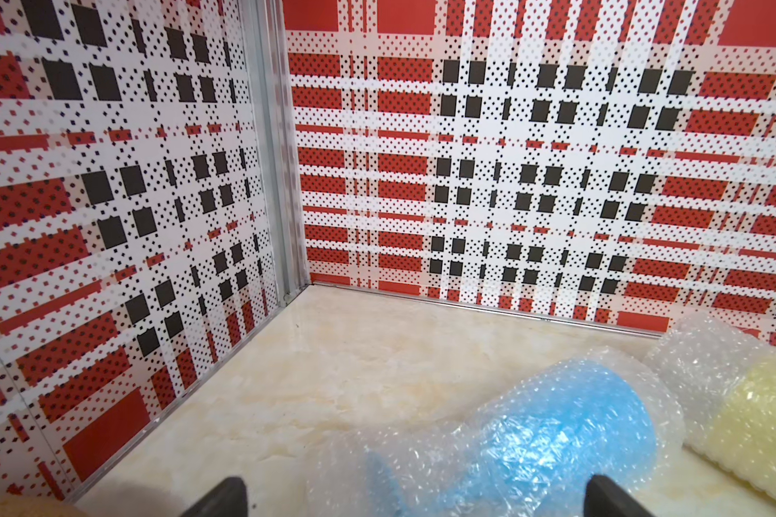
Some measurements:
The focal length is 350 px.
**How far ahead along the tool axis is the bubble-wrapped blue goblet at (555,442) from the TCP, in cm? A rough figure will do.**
The bubble-wrapped blue goblet at (555,442) is 8 cm ahead.

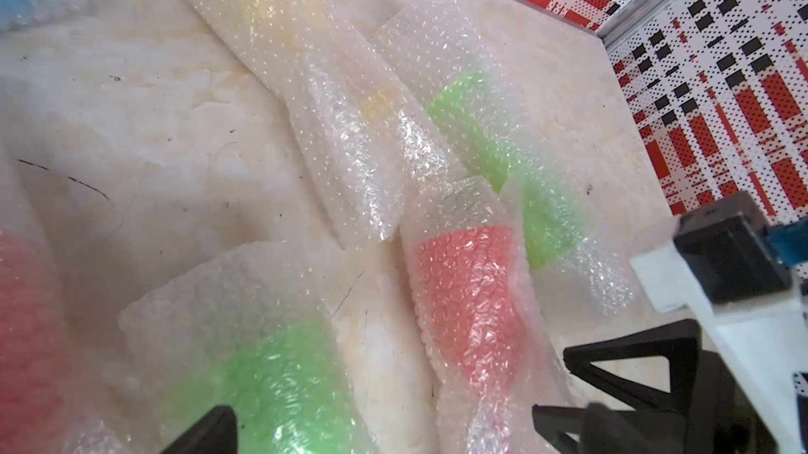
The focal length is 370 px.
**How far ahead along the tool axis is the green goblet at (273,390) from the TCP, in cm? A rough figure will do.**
The green goblet at (273,390) is 5 cm ahead.

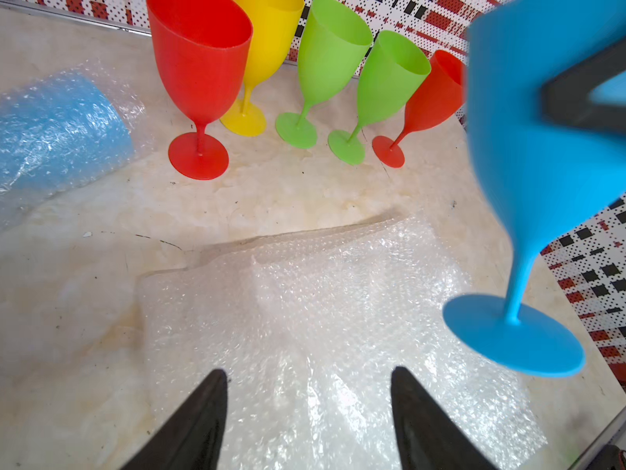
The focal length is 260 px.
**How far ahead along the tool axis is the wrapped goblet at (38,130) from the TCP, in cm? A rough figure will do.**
The wrapped goblet at (38,130) is 17 cm ahead.

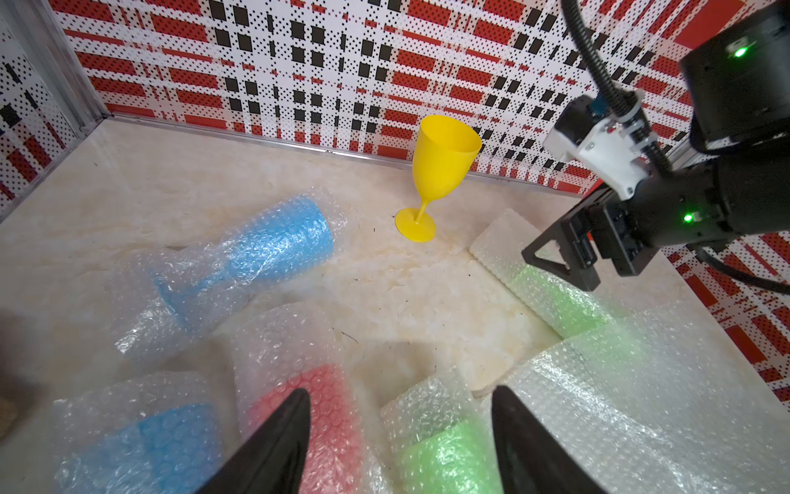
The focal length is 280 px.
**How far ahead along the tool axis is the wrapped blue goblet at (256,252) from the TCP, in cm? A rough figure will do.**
The wrapped blue goblet at (256,252) is 20 cm ahead.

